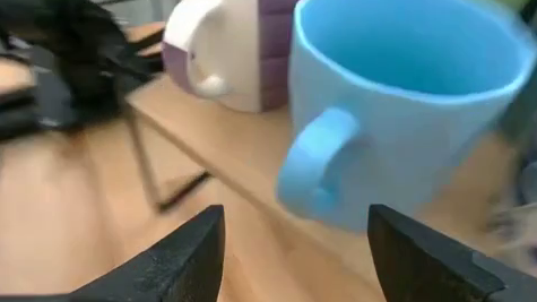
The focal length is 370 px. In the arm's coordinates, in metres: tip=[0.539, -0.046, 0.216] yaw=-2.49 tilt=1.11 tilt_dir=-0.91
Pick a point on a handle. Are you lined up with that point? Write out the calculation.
Handle: pixel (308, 198)
Where the gripper would land, going straight down: below the image
Error right in the image: about 0.004 m
Error up in the image: about 0.010 m
Image right, in the arm's axes = (cos(yaw), sin(yaw)) = (cos(-2.49), sin(-2.49)) = (-0.795, -0.606)
Image up, in the arm's axes = (-sin(yaw), cos(yaw)) = (0.606, -0.795)
Move = error right * image right + error up * image up = 0.004 * (-0.795, -0.606) + 0.010 * (0.606, -0.795) = (0.003, -0.010) m
Target = tip + move = (0.539, -0.046) + (0.003, -0.010) = (0.542, -0.056) m
Length of the move = sqrt(0.003^2 + (-0.010)^2) = 0.010 m
Lined up (within 0.02 m)? 0.010 < 0.02, so yes
